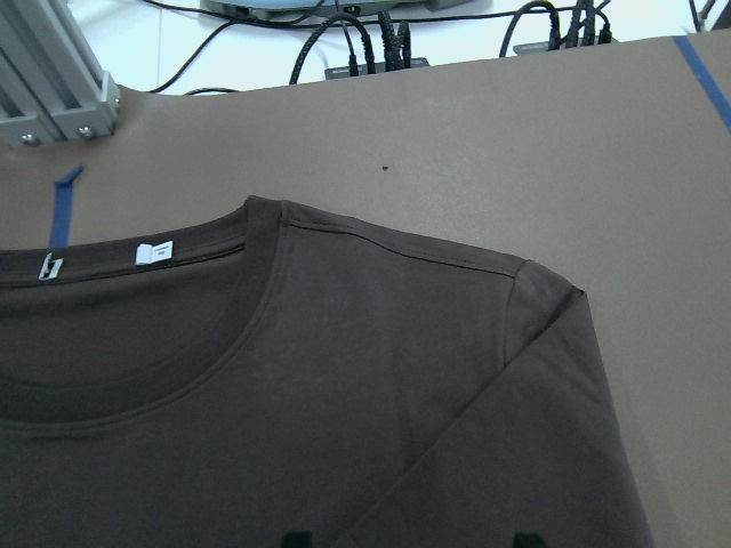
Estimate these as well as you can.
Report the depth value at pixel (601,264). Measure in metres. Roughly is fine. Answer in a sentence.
Looking through the camera, pixel (601,264) is about 0.28 metres away.

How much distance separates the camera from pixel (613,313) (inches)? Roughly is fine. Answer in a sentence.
Looking through the camera, pixel (613,313) is about 10 inches away.

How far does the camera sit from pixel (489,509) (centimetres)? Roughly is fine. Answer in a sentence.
From the viewpoint of this photo, pixel (489,509) is 22 centimetres away.

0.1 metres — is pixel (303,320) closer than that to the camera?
Nope

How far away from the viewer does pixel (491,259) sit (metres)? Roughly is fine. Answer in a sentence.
Pixel (491,259) sits 0.28 metres from the camera.

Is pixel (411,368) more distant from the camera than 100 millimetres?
Yep

